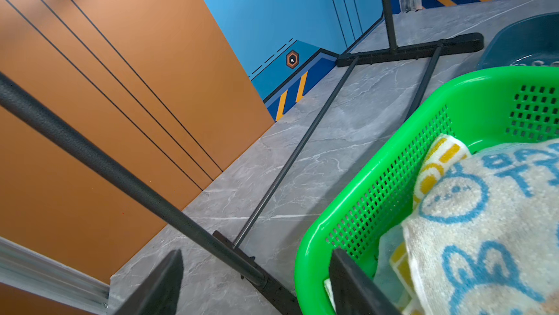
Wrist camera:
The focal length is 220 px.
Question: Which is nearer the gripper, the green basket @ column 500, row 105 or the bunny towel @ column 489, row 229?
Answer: The bunny towel

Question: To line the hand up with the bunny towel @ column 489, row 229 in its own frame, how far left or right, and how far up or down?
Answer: 0.158 m right, 0.031 m down

